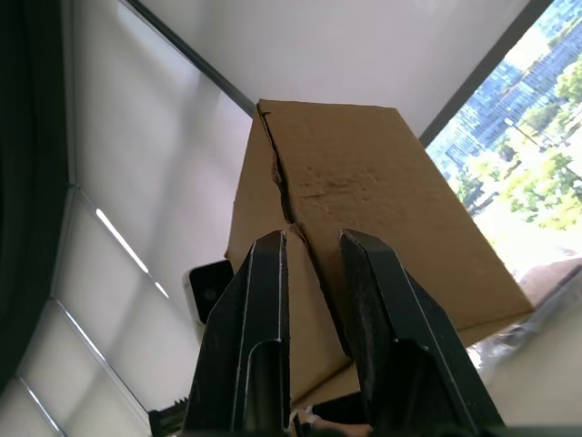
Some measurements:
How far away from the viewer does the box near [364, 191] sit? Answer in inches. Round it.
5 inches
Point [305, 192] — depth? Answer in inches. Round it.
5 inches
Tell me the distance between the box near [364, 191] and point [292, 168]. Answer in inches. Round it.
1 inch
How far does the camera sit from point [301, 191]? Answer in inches. Round it.
5 inches
Along the viewing direction, how far away is point [442, 69]? Answer in inches. Round it.
31 inches
Is it point [292, 168] or point [501, 365] that's closer to the camera?
point [292, 168]
Quick one: point [376, 159] or point [252, 309], which is farther out from the camera?
point [376, 159]
